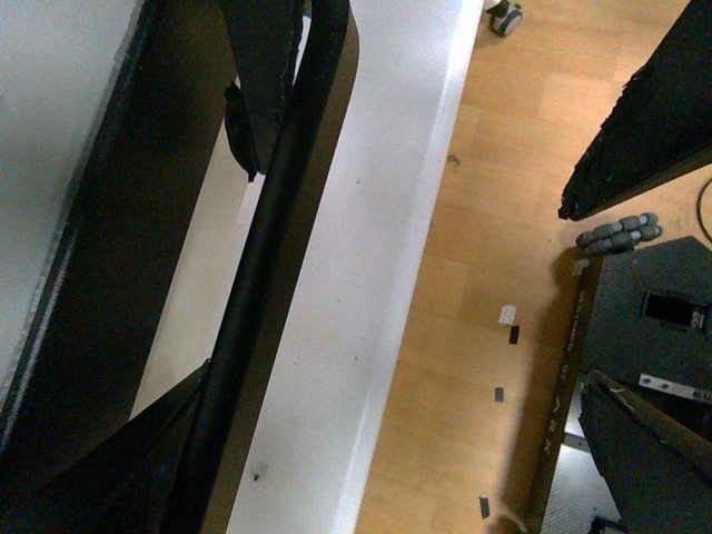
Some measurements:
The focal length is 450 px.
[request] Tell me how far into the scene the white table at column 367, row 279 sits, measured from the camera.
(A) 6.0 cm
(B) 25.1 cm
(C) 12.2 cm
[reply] (B) 25.1 cm
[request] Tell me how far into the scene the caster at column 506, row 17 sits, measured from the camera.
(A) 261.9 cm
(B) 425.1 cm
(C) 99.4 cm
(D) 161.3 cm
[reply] (C) 99.4 cm
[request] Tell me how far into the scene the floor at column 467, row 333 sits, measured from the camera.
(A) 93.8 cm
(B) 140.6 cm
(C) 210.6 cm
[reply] (A) 93.8 cm
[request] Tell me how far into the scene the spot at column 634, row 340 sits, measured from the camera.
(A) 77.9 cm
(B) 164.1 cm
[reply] (A) 77.9 cm
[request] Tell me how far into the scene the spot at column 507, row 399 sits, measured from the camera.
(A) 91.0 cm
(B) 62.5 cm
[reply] (A) 91.0 cm
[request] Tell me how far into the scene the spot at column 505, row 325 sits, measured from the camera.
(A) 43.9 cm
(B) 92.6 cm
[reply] (B) 92.6 cm
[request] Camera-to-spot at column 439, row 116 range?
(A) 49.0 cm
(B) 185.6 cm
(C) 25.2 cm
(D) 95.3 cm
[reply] (C) 25.2 cm
